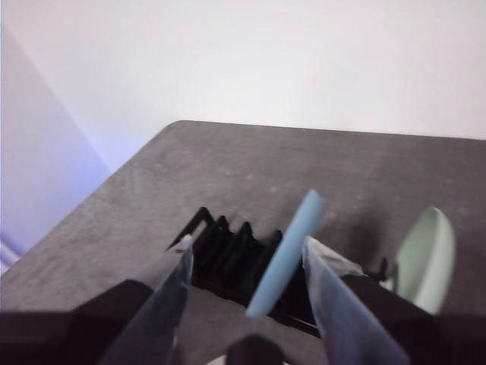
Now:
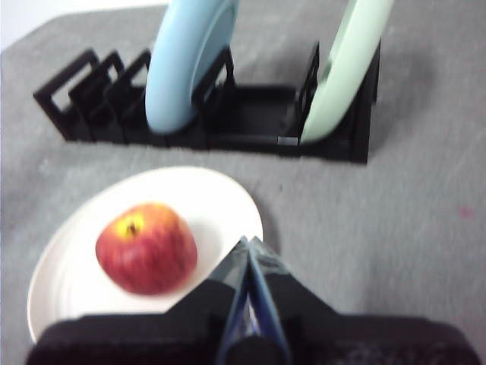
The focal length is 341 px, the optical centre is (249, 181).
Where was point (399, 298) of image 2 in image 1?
out of view
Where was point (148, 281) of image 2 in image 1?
out of view
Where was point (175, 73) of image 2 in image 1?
[269, 301]
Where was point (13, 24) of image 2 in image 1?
[138, 120]
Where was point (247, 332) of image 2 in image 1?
on the gripper
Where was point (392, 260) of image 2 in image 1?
out of view
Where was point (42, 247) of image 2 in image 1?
out of view
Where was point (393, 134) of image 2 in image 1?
hidden
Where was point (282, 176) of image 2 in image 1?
out of view
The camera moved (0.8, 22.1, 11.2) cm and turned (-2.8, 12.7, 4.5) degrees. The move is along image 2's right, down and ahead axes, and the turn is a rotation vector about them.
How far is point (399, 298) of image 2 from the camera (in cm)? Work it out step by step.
Same point in image 1: out of view, so can't triangulate
Depth by eye: about 24.8 cm
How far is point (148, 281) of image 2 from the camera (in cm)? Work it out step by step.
Same point in image 1: out of view, so can't triangulate
Depth by eye: about 25.0 cm
